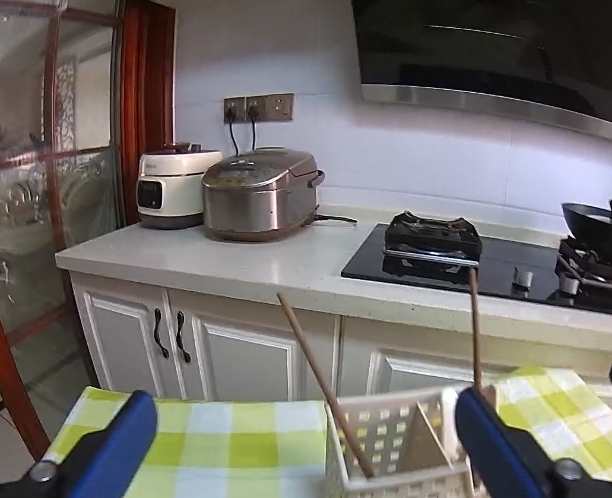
The spot at column 509, row 344 — depth in centimeters? Just the number. 52.4
Tell me by how much the spot at column 303, row 184 is farther from the camera than the spot at column 435, row 239. (in centimeters) Just the number. 17.1
Roughly how far is the spot at column 411, row 95 from the spot at column 525, row 487 in the actual scene in centimeters? Just the number. 101.7
Tell me how far into the scene the spot at column 525, row 487 sits, measured from the camera. (in centimeters) Just the number. 6.0
